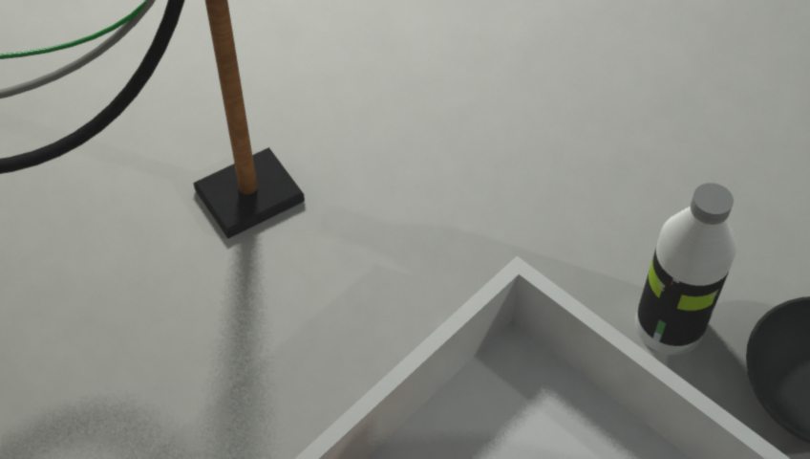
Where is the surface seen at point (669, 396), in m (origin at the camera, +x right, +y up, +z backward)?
(0.207, -0.131, -0.919)

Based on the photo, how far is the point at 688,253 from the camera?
0.908 meters

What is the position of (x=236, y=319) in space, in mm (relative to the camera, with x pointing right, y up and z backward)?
(-149, -80, -1034)

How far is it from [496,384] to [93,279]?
37.5cm

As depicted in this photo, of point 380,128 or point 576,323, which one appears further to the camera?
point 380,128

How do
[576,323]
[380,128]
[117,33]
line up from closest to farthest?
[117,33]
[576,323]
[380,128]

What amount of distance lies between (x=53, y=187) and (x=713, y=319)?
24.65 inches

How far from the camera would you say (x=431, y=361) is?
36.86 inches

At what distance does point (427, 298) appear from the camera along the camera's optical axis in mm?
1047

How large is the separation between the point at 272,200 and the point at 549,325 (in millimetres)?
288

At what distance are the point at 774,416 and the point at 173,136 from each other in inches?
24.37

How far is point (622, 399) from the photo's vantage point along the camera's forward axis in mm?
975

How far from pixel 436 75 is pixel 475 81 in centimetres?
4.1

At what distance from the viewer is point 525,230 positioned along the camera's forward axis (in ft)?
3.583

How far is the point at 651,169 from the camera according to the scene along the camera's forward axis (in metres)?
1.136

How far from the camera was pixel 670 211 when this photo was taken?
110.6 cm

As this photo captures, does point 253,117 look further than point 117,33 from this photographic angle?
Yes

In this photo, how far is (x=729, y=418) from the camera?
0.894 metres

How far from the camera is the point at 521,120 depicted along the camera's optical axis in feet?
3.848

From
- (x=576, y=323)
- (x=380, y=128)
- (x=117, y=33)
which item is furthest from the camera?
(x=380, y=128)

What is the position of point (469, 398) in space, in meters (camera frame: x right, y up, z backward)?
(0.054, -0.142, -0.985)

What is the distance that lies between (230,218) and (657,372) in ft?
1.353
